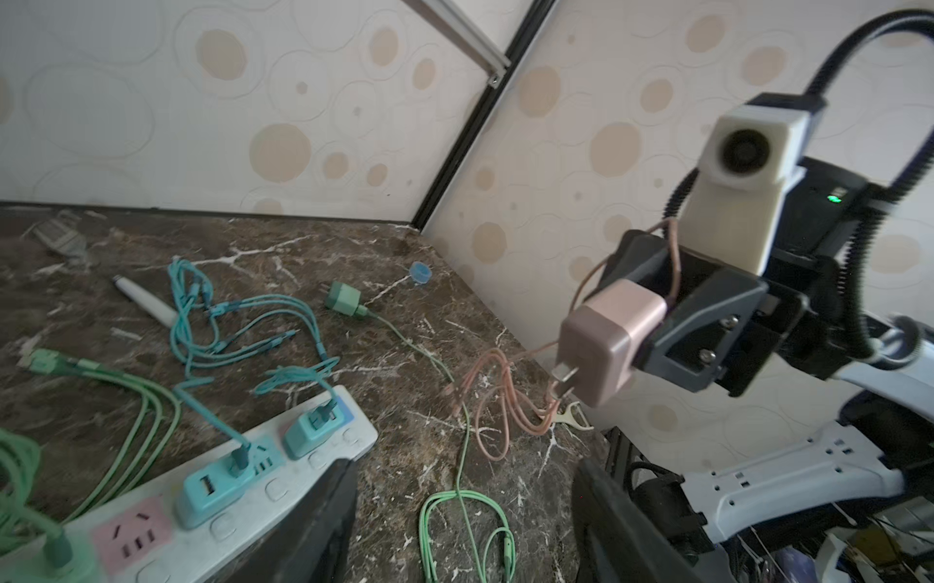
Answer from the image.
Would moving the white power strip leftward in the camera view bring it horizontally closer to the pink cube plug?
Answer:
no
If the free pink socket is the target, which direction of camera turn would worsen the aim, left or right?
Answer:
right
Turning the image 90 degrees clockwise, in which half would the free pink socket land, bottom or top?
Answer:
top
When shrinking the frame from the left edge only, which survives the crop longest, the white power strip or the pink cube plug?
Answer:
the pink cube plug
If the only one of the white power strip and the pink cube plug left unmoved is the one nearest the lens, is the white power strip left unmoved?
Answer:
no
A laser rangefinder at the camera fires one pulse that strikes both the white power strip and the pink cube plug. Does the reflection off the white power strip come back later?
Answer:
yes
